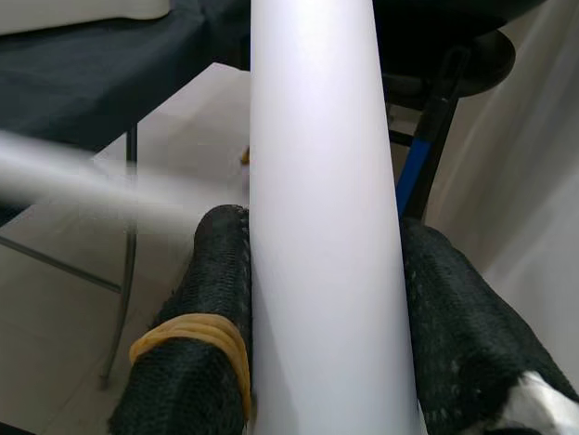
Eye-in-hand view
Operator: So how far away from us is the spot at pixel (476,302) in this picture? I need it in centimeters. Tell me briefly.
Robot: 6.1 centimetres from the camera.
Operator: dist the spot at pixel (568,223) to the spot at pixel (533,258)? I need it in centimeters. Tell me briefly.
Robot: Straight line: 6.2 centimetres.
Operator: I'd like to know the distance between the spot at pixel (476,302) and the spot at pixel (341,19). I need it in centimeters. Tell me briefly.
Robot: Somewhere around 7.1 centimetres.
Operator: Depth reading at the spot at pixel (136,50)? I need it in centimeters. Tell me briefly.
Robot: Roughly 35.7 centimetres.
